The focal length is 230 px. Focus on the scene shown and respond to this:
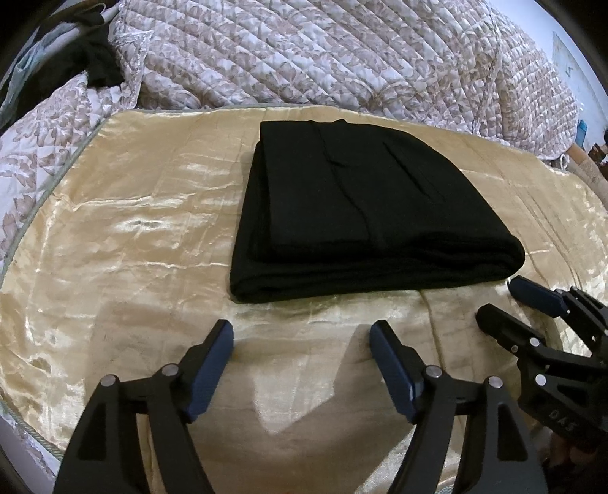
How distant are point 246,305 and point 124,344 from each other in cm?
8.1

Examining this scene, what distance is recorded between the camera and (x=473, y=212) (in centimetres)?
13.8

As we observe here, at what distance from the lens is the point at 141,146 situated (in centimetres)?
24.3

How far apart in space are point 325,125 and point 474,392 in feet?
0.792

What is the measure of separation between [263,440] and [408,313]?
0.103 m

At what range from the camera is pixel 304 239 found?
0.380 feet

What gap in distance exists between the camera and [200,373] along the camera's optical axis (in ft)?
0.241

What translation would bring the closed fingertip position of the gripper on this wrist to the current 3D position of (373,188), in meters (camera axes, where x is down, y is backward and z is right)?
(-0.083, -0.017, 0.050)

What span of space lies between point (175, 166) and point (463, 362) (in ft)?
0.999

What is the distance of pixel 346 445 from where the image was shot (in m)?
0.080

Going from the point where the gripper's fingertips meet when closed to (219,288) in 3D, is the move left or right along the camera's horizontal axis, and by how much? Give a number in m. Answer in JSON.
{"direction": "left", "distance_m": 0.048}

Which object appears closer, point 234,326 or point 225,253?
point 234,326

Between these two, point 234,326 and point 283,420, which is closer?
point 283,420

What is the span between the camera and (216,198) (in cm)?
19.5

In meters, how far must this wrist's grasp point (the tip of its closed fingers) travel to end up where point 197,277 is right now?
0.070

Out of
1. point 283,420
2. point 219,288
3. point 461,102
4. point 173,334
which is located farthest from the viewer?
point 461,102

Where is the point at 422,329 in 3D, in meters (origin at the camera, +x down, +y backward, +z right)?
(0.039, -0.116, 0.070)

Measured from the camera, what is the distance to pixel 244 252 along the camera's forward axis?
0.137 meters

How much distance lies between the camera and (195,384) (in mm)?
67

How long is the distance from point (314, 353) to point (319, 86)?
0.432 metres

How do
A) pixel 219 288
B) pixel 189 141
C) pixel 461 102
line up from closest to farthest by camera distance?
pixel 219 288
pixel 189 141
pixel 461 102

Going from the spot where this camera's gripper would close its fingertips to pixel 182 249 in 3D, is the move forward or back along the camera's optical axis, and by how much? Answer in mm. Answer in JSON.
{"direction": "forward", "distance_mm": 23}

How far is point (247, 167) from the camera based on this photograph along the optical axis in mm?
232

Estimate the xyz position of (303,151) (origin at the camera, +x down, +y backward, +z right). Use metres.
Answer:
(-0.090, -0.177, 0.002)

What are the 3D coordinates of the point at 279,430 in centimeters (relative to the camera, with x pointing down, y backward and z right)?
(7.6, -8.5, -0.9)

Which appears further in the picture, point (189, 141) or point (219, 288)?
point (189, 141)

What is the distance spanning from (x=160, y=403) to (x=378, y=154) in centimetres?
21.9
